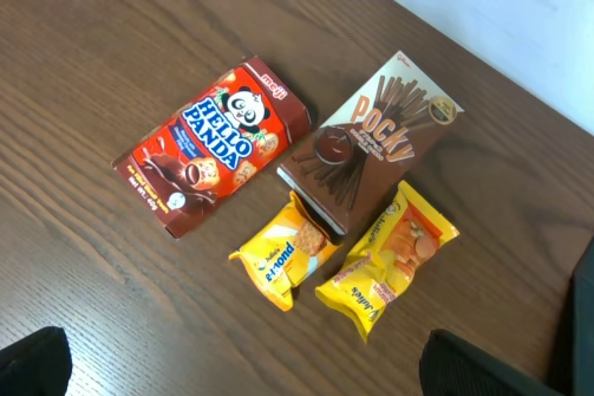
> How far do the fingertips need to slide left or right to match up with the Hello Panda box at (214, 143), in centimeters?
Left: 2.1 cm
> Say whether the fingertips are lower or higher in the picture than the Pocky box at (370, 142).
Lower
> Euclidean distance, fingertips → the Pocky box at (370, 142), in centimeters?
25.4 cm
